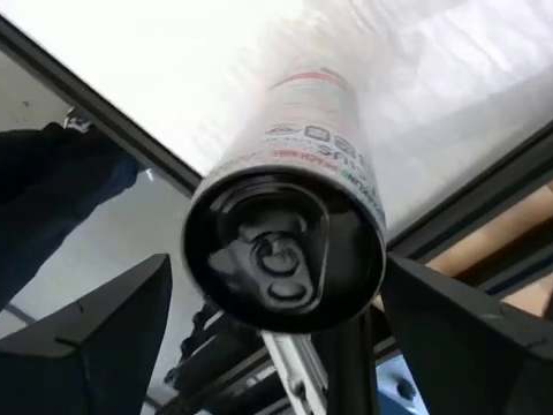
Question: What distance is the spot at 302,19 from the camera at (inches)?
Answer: I'd estimate 8.6 in.

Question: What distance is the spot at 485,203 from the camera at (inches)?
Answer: I'd estimate 9.6 in.

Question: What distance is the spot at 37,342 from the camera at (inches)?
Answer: I'd estimate 2.1 in.

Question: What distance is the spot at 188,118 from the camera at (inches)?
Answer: I'd estimate 10.1 in.

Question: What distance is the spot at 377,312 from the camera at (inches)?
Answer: I'd estimate 10.9 in.

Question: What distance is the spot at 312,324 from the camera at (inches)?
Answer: I'd estimate 4.4 in.

